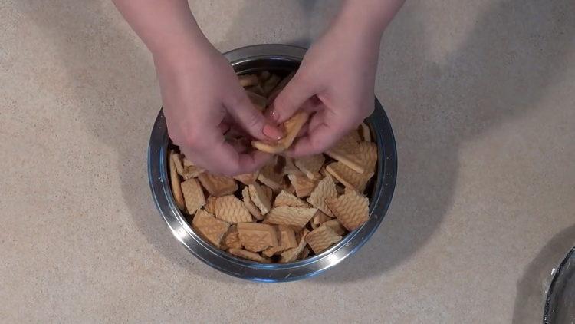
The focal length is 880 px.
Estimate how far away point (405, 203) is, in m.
1.096
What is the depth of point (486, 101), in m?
1.116
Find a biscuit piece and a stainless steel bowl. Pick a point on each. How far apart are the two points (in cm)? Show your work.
Biscuit piece: pixel (175, 183), depth ≈ 99.8 cm
Stainless steel bowl: pixel (254, 268), depth ≈ 98.9 cm
Gap in the image plane ≈ 13.0 cm
Depth gap = 99.8 - 98.9 = 0.9 cm
Straight-line distance = √(gap in the image plane² + depth gap²) = √(13.0² + 0.9²) = 13.0 cm
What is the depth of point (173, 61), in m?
0.814
